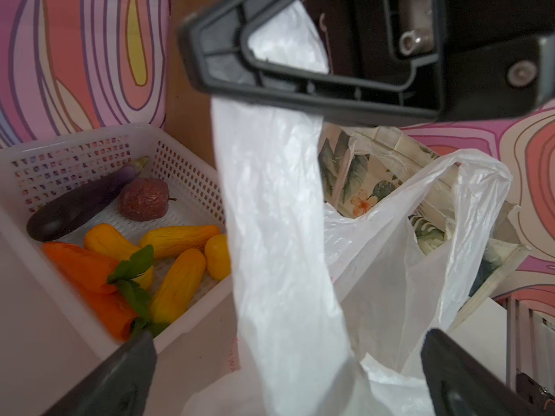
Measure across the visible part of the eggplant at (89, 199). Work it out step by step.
Real size ~ 4.5 cm
Endpoints: (82, 186), (97, 212)
Apparent size = sqrt((97 - 82)**2 + (212 - 186)**2) = 30 px
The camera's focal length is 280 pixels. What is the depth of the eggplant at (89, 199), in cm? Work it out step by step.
Distance = focal length * real size / apparent size = 280 * 4.5 / 30 = 42.0 cm
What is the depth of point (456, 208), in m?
0.226
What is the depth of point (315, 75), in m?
0.081
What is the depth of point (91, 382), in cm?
6.9
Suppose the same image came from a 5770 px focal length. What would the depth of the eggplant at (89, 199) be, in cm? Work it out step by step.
Distance = focal length * real size / apparent size = 5770 * 4.5 / 30 = 865.5 cm
